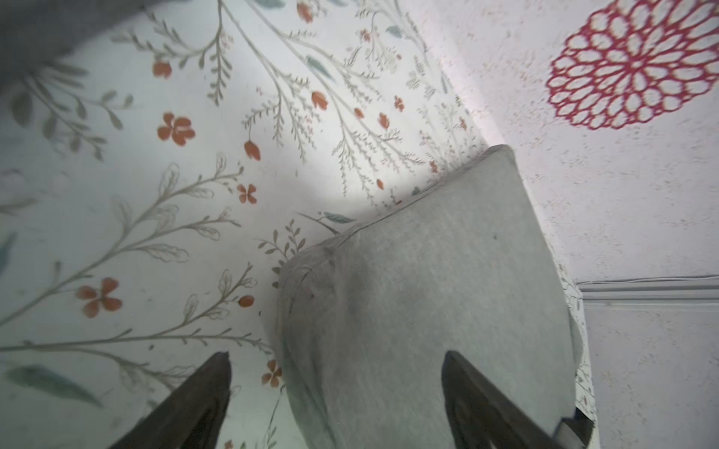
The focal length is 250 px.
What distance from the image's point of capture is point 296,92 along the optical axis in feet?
0.589

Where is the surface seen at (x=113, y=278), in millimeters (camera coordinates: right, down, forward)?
(-93, 21, 100)

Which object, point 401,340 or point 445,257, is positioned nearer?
point 401,340

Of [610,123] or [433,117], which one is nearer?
[433,117]

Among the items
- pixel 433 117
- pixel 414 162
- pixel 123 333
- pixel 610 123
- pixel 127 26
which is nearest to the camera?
pixel 123 333

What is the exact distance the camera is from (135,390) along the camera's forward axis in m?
0.098

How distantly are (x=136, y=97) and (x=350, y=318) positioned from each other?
0.476 ft

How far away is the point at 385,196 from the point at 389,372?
0.128 m

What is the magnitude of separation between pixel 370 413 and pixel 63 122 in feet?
0.599

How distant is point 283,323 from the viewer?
13.0 centimetres

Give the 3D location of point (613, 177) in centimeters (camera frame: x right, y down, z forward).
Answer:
(43.9, -6.9, 41.1)

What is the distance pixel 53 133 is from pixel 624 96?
556 millimetres

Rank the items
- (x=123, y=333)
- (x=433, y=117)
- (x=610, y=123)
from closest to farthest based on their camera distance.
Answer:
(x=123, y=333)
(x=433, y=117)
(x=610, y=123)

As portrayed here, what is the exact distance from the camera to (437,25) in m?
0.348

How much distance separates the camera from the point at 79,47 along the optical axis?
10.9 cm

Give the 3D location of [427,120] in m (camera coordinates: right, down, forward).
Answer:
(0.097, -0.112, 0.295)

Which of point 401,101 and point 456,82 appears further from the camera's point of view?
point 456,82

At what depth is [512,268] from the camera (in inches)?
9.63

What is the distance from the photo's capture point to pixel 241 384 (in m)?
0.123

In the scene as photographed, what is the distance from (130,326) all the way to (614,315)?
835 millimetres

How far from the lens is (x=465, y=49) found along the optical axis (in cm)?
36.1

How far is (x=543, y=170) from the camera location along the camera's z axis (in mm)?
442

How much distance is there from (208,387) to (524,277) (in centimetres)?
28.9
